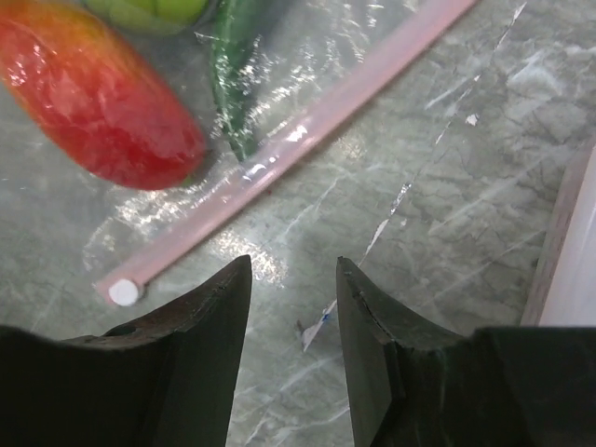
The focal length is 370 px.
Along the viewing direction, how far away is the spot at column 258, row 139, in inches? approximately 7.8 in
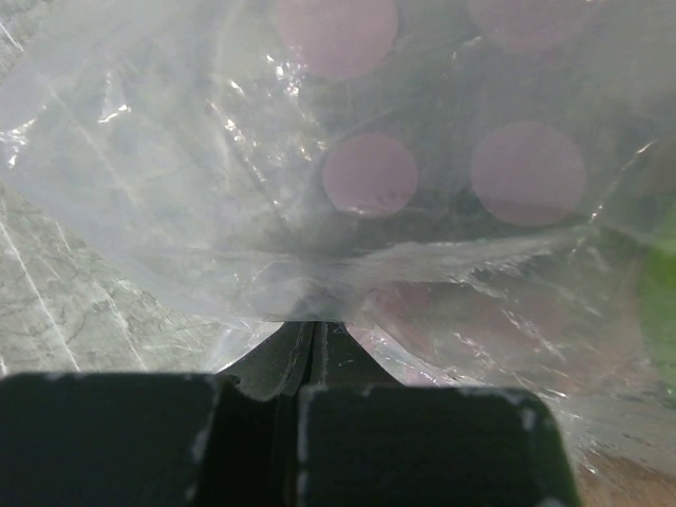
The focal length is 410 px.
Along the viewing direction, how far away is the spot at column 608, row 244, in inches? approximately 4.8 in
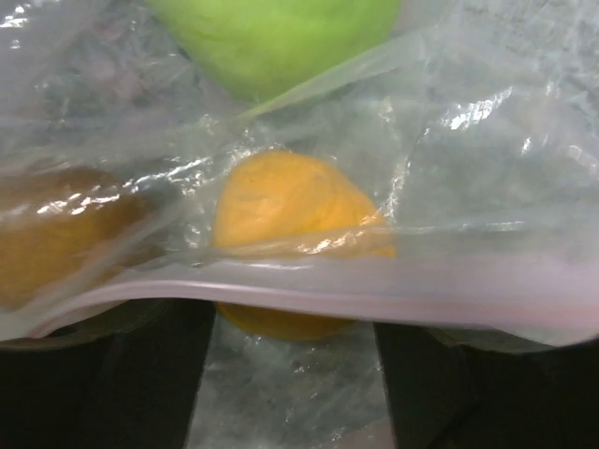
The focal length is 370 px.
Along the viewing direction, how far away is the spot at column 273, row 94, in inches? approximately 5.7 in
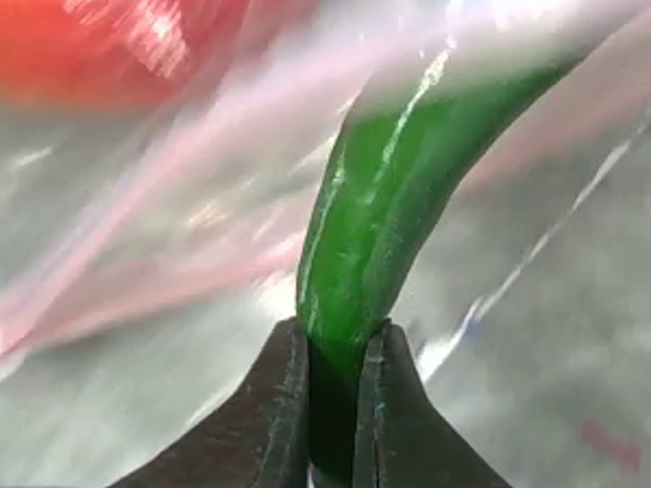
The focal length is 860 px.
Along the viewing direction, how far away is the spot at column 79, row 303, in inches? approximately 9.6 in
